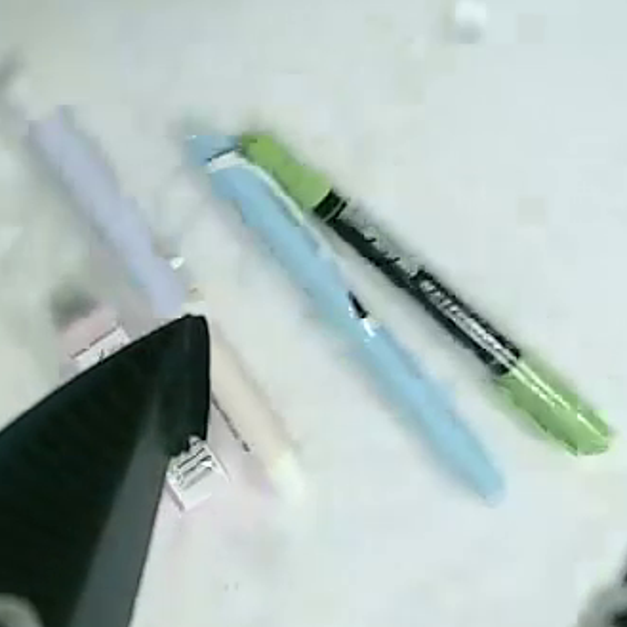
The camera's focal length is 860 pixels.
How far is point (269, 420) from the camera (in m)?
0.24
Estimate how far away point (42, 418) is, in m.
0.11
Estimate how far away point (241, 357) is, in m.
0.24
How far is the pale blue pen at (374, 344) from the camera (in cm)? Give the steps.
Physical size ≈ 13.6 cm
Endpoints: (199, 132), (499, 495)
Apparent size = √((499 - 199)² + (495 - 132)²) = 471 px
Distance from the camera = focal length · physical size / apparent size = 860 · 13.6 / 471 = 24.8 cm
